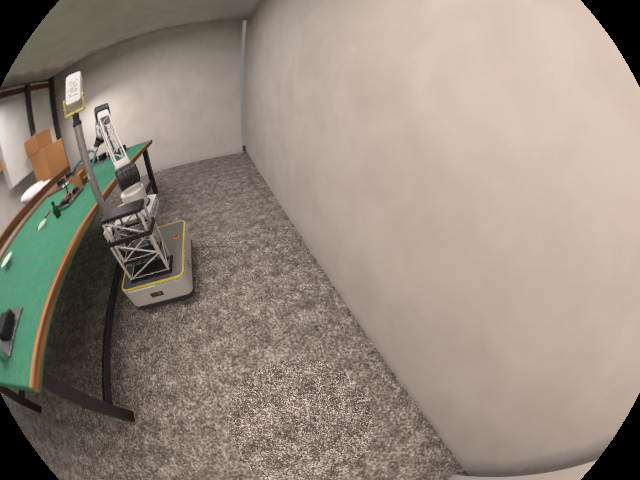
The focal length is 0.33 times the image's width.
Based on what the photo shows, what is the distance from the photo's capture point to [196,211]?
2.129m

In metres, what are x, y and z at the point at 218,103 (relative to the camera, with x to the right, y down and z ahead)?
(-1.771, -2.382, 2.903)

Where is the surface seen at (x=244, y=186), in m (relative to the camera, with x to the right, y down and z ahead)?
(-0.990, -0.701, 2.623)

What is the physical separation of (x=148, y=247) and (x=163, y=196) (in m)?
1.817

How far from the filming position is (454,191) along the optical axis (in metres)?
0.548

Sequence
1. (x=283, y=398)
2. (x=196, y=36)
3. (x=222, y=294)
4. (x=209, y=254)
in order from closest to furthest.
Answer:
(x=283, y=398), (x=222, y=294), (x=209, y=254), (x=196, y=36)

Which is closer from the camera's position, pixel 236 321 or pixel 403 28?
pixel 403 28

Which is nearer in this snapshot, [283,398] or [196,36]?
[283,398]

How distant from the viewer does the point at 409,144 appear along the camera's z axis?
65.0cm

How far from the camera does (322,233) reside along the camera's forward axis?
149.7 centimetres

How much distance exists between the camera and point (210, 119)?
3019 millimetres

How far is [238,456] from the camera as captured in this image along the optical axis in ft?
2.006

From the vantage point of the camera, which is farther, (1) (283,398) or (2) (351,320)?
(2) (351,320)

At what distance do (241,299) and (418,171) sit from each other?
1.310 meters

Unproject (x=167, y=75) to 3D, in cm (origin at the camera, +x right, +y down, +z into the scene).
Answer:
(-250.0, -269.7, 210.8)

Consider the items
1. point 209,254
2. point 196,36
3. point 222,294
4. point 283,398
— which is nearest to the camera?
point 283,398

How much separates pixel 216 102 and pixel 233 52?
0.965m

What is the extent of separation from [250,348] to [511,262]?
130.9 cm

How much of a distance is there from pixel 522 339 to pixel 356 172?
957mm

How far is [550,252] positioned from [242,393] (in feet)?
4.605

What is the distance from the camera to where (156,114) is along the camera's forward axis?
7.976ft

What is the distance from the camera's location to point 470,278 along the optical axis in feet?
1.817

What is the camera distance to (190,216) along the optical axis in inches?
80.74
